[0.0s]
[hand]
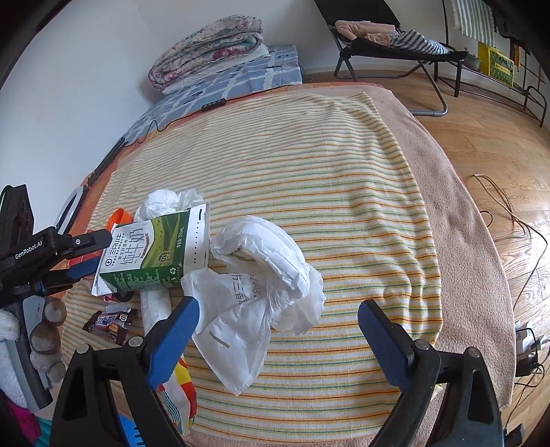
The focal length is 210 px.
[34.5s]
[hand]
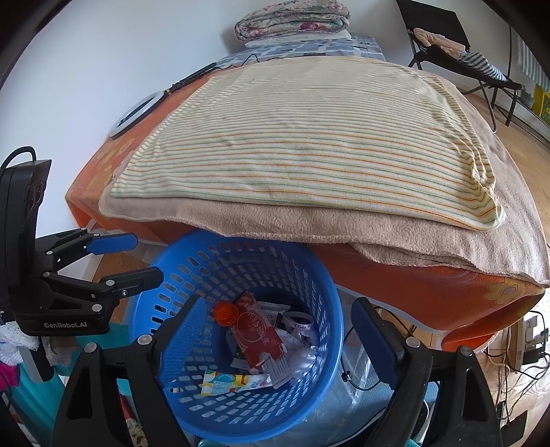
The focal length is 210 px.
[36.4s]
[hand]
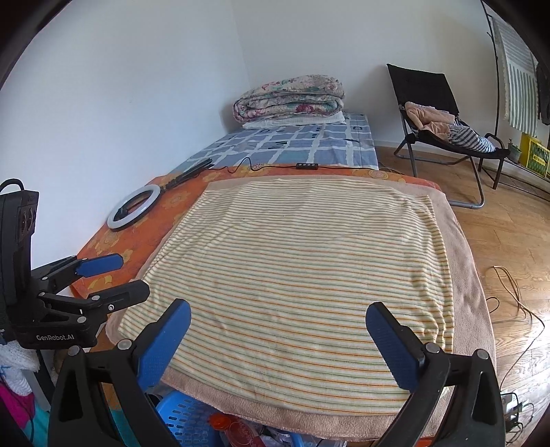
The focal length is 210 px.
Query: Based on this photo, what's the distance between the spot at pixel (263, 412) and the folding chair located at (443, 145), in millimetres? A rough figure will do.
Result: Roughly 1083 mm in a straight line.
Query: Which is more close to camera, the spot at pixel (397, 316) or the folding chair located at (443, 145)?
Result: The spot at pixel (397, 316).
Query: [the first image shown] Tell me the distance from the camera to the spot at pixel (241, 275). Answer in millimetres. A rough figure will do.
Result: That's 126 mm.
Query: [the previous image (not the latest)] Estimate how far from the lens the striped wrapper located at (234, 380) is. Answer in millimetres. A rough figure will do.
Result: Estimated at 249 mm.
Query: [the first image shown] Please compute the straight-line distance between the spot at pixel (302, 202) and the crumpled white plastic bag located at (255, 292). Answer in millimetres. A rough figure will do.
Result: Best guess: 108 mm.
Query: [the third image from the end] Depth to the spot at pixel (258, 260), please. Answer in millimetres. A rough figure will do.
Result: It's roughly 117 mm from the lens.
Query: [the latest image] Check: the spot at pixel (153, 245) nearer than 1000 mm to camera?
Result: Yes.
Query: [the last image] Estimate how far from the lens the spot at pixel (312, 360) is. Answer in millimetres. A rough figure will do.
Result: Looks like 225 mm.
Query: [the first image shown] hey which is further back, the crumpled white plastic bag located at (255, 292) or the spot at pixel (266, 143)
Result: The spot at pixel (266, 143) is further away.
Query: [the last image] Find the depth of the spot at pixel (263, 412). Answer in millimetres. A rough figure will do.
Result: It's about 186 mm away.
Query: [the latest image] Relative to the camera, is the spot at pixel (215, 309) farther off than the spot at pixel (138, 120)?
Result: No.
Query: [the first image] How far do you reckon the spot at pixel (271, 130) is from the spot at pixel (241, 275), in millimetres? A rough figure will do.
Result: Around 240 mm, point to point.
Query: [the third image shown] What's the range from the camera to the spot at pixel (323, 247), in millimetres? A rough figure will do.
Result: 353 mm, roughly.
